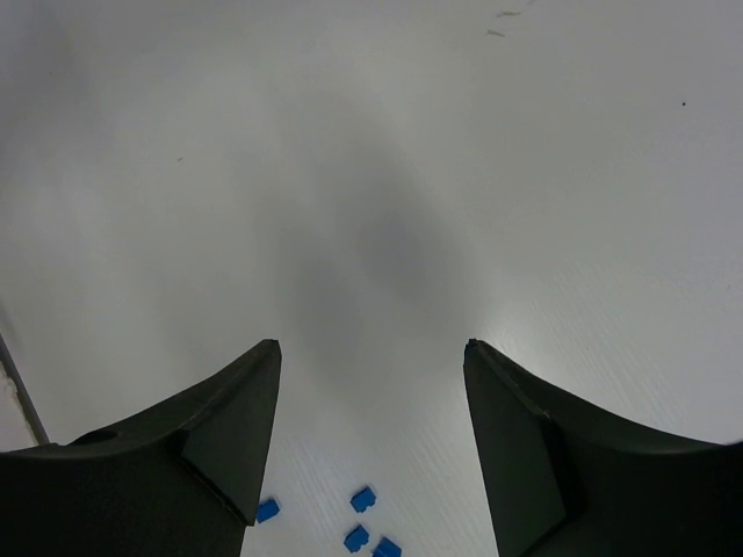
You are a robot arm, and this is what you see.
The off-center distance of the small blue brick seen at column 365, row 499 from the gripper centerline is 0.3 in left.
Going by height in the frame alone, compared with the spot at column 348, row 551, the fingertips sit higher.
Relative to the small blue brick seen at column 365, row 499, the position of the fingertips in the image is higher.
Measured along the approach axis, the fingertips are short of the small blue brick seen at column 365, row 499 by 0.6 in.
